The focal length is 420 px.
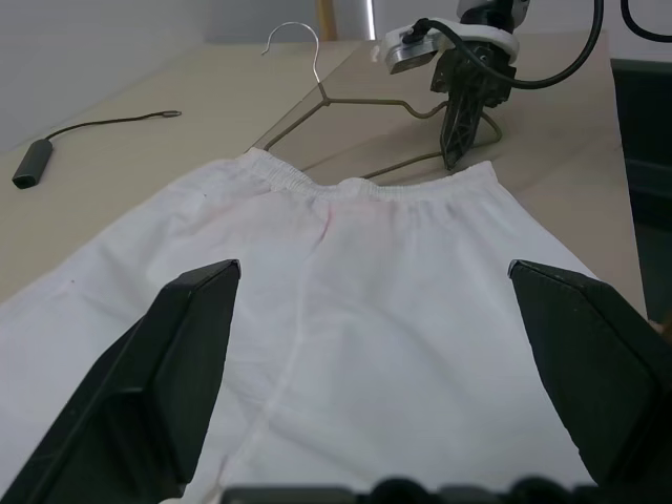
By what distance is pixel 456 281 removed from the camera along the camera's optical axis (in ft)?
0.927

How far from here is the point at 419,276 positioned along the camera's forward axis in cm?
29.2

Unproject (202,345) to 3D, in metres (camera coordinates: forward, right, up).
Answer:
(0.076, -0.024, -0.017)

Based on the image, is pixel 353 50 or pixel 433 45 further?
pixel 353 50

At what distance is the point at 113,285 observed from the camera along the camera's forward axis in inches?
13.18

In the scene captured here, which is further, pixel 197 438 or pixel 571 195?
pixel 571 195

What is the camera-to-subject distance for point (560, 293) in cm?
8.3

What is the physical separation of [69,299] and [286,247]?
17.7 cm

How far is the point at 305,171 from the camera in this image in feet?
1.418

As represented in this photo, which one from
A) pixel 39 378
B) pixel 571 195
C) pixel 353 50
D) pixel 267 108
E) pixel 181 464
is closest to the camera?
pixel 181 464

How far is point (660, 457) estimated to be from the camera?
0.061m

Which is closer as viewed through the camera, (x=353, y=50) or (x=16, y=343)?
(x=16, y=343)

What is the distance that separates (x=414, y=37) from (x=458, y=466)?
322mm

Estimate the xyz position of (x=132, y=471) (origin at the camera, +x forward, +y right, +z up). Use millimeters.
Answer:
(62, -30, -34)

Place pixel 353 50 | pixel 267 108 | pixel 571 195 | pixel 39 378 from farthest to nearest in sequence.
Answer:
pixel 353 50 → pixel 267 108 → pixel 571 195 → pixel 39 378

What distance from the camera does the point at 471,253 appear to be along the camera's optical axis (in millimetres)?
298

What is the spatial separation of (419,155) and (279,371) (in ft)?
0.888

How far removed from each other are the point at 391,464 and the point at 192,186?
338 millimetres

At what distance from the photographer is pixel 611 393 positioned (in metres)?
0.068

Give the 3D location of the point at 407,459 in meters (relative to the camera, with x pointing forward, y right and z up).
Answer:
(0.202, 0.036, -0.102)

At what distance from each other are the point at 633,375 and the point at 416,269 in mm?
235

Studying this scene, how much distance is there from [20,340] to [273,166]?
265 millimetres

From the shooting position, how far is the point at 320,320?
275 millimetres
